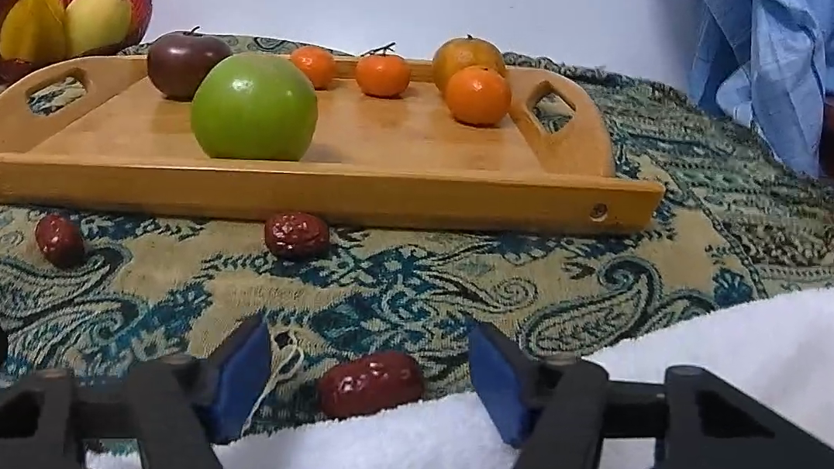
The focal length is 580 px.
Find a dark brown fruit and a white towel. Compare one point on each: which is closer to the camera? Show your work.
Dark brown fruit: at (181, 65), depth ≈ 38.6 cm
White towel: at (765, 358), depth ≈ 15.2 cm
Depths: 15.2 < 38.6
Closer to the camera: white towel
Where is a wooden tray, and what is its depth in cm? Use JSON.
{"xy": [300, 180], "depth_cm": 24.2}
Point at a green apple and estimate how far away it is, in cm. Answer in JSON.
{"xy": [255, 108], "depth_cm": 24.8}
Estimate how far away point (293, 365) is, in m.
0.182
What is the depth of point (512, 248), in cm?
24.3
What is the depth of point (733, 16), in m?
0.665
